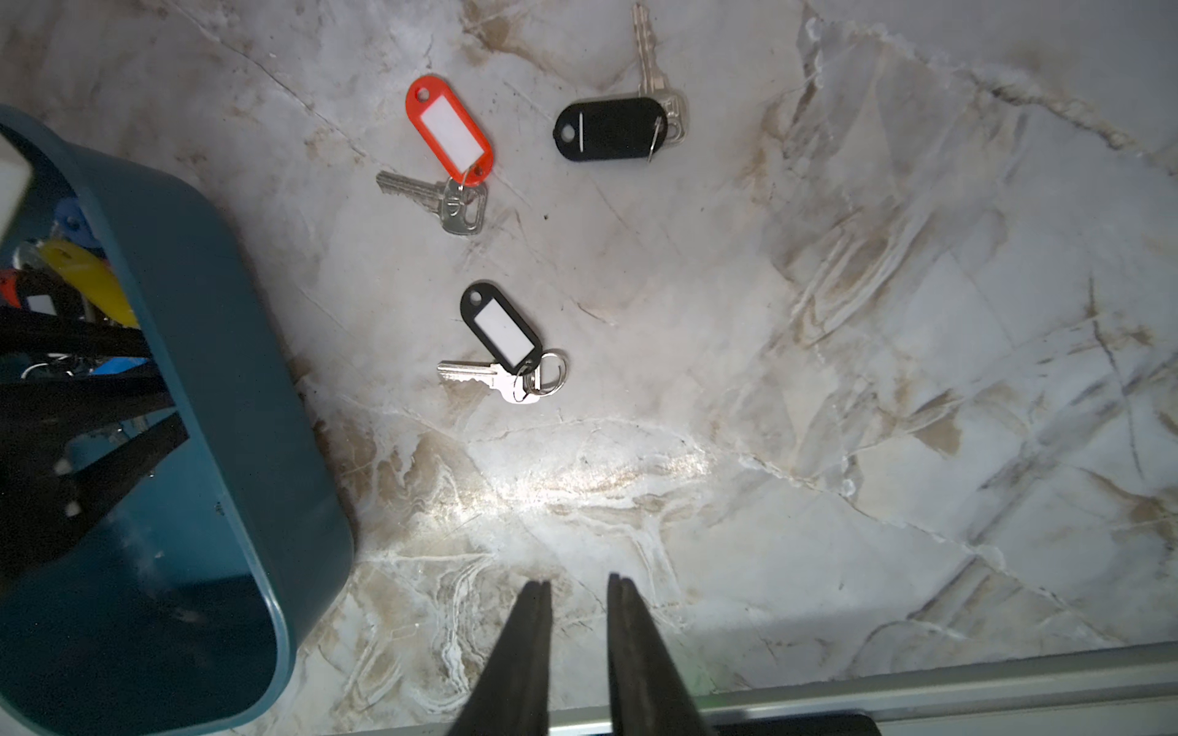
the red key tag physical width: 0.9 in
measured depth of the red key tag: 7.2 in
